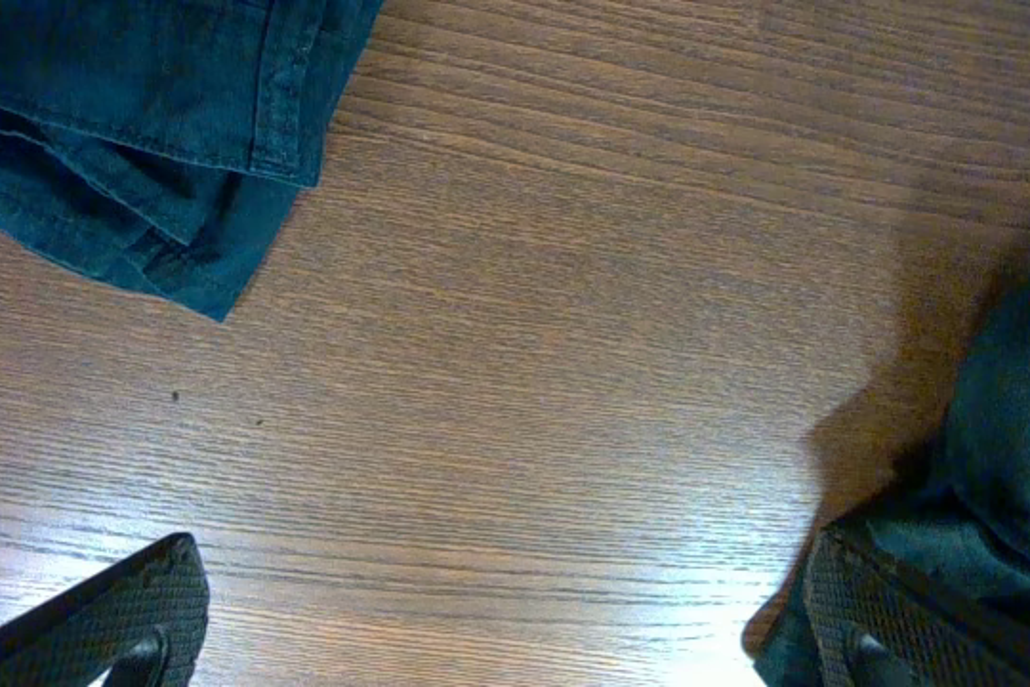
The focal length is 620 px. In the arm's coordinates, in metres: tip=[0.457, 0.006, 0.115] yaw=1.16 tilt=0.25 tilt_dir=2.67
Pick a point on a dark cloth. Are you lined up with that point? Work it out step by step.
Dark cloth: at (1002, 527)
Spot straight below the gripper: (502, 370)
Error right in the picture: about 0.174 m
Error up in the picture: about -0.051 m
Picture right, in the arm's axes = (cos(yaw), sin(yaw)) = (cos(1.16), sin(1.16)) = (0.399, 0.917)
Picture up, in the arm's axes = (-sin(yaw), cos(yaw)) = (-0.917, 0.399)
Move = error right * picture right + error up * picture up = 0.174 * (0.399, 0.917) + (-0.051) * (-0.917, 0.399) = (0.116, 0.139) m
Target = tip + move = (0.457, 0.006) + (0.116, 0.139) = (0.573, 0.145) m
Distance to move = sqrt(0.116^2 + 0.139^2) = 0.181 m
Lined up (within 0.02 m)? 0.181 >= 0.02, so no
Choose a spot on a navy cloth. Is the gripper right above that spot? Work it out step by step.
Navy cloth: at (113, 121)
Spot straight below the gripper: (502, 370)
Error right in the picture: about -0.102 m
Error up in the picture: about 0.077 m
Picture right, in the arm's axes = (cos(yaw), sin(yaw)) = (cos(1.16), sin(1.16)) = (0.399, 0.917)
Picture up, in the arm's axes = (-sin(yaw), cos(yaw)) = (-0.917, 0.399)
Move = error right * picture right + error up * picture up = -0.102 * (0.399, 0.917) + 0.077 * (-0.917, 0.399) = (-0.111, -0.063) m
Target = tip + move = (0.457, 0.006) + (-0.111, -0.063) = (0.346, -0.057) m
Distance to move = sqrt((-0.111)^2 + (-0.063)^2) = 0.128 m
Lined up (within 0.02 m)? 0.128 >= 0.02, so no
